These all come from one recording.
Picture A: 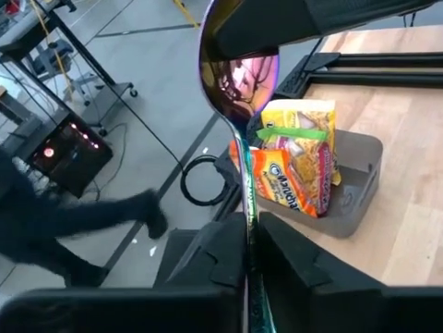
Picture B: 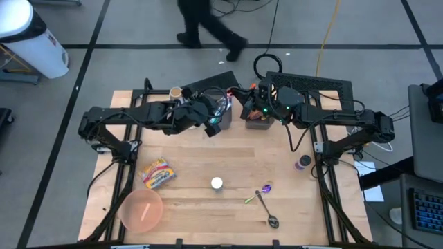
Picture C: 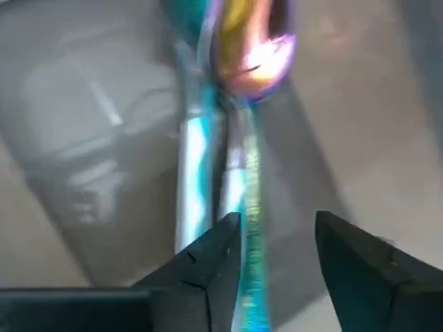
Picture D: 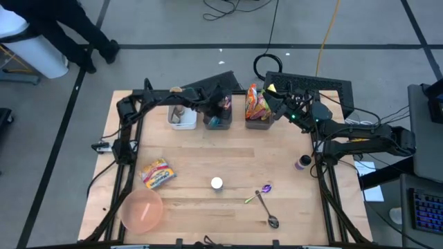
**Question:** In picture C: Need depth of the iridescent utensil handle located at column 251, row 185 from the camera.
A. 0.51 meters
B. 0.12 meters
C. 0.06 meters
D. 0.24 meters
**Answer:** B

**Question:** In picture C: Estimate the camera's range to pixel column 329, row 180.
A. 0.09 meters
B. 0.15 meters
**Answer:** B

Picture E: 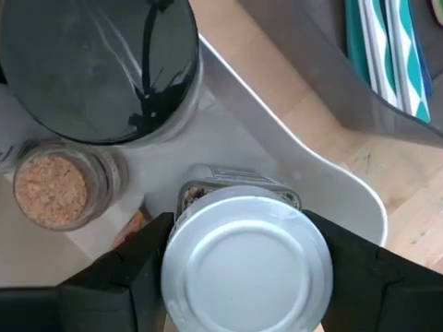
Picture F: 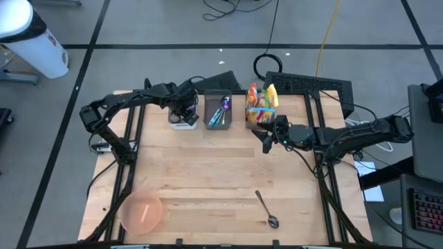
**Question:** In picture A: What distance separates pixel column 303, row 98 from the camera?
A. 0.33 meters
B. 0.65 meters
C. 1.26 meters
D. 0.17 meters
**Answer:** B

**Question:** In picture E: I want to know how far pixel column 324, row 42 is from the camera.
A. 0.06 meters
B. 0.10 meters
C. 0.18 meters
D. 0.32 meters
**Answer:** C

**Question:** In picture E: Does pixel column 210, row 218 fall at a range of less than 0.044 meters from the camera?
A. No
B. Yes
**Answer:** A

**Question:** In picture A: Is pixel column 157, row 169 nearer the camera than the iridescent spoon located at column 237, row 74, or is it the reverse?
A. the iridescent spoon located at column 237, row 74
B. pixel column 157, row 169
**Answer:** A

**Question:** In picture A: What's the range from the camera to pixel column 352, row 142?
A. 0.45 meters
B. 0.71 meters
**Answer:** A

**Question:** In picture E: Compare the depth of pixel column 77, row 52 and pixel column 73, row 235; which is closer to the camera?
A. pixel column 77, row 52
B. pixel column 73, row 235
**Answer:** A

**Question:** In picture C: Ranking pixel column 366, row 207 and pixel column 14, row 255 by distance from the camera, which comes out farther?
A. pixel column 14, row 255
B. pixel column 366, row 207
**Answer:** B

